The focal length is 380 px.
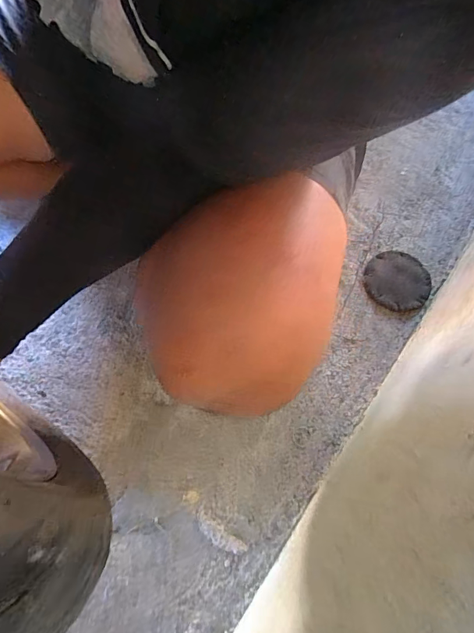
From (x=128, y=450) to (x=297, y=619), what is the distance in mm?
334

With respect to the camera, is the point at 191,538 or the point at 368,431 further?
the point at 191,538

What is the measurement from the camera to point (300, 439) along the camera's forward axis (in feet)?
1.957

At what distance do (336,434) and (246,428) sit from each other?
0.143 m

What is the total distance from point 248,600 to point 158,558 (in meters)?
0.135

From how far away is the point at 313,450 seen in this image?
591 mm

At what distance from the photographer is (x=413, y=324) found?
670 mm

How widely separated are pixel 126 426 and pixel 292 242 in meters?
0.445

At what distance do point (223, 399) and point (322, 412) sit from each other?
40.2cm

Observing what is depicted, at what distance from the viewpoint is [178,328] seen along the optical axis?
25.4 centimetres

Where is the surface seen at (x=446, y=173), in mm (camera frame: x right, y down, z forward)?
(438, -299, 800)

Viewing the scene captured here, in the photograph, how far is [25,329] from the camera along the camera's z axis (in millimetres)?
344

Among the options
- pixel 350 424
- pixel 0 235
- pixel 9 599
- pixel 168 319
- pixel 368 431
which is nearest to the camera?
pixel 9 599

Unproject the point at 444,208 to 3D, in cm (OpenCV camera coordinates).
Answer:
(41.4, -21.6, 76.5)

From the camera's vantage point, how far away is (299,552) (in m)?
0.454

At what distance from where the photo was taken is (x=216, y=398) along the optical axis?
0.254m

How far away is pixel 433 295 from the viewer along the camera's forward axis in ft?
2.242

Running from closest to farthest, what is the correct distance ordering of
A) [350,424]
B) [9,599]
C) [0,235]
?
[9,599]
[350,424]
[0,235]

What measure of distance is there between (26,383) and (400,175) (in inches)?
31.69

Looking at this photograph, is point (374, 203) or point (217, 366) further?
point (374, 203)

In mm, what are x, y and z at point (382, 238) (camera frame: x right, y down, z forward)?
(279, -149, 734)

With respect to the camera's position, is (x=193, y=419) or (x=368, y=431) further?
(x=193, y=419)

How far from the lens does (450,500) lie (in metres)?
0.245
